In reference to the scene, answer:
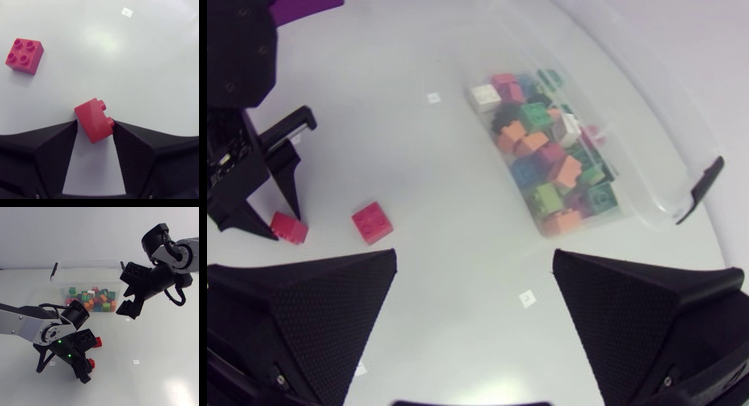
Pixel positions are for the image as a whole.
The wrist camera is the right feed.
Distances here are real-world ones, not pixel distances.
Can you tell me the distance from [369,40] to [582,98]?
39.9cm

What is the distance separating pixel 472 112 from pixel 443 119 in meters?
0.043

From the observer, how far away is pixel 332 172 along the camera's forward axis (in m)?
0.265

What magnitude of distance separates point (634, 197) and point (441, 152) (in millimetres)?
228

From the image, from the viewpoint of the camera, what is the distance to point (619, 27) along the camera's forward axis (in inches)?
8.88

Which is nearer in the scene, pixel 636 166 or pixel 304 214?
pixel 636 166

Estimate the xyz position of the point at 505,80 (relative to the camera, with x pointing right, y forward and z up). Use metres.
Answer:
(0.027, 0.226, 0.117)

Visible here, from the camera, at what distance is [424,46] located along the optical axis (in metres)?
0.366

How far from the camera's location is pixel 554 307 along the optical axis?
26.4cm

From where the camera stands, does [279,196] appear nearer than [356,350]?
No

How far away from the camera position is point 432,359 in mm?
221

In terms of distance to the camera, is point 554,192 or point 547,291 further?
point 547,291

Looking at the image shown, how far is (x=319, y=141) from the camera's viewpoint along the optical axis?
273mm

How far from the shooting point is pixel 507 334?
245 mm

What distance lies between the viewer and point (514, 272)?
0.886 ft

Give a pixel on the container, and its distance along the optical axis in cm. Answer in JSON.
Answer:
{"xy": [658, 170], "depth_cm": 25.5}

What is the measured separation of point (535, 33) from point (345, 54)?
340 millimetres

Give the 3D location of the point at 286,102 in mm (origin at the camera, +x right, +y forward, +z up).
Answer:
(-285, 281, 146)
